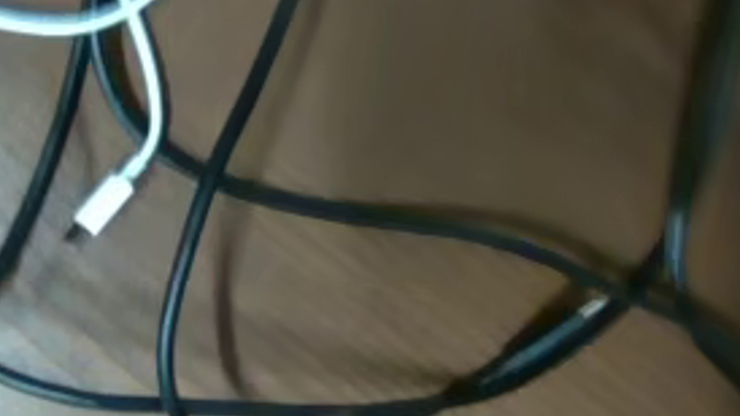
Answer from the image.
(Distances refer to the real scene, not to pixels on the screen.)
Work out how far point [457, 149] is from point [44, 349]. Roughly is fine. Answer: 13cm
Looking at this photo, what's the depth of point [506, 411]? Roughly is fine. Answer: 28cm
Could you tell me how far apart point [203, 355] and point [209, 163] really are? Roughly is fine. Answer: 6cm
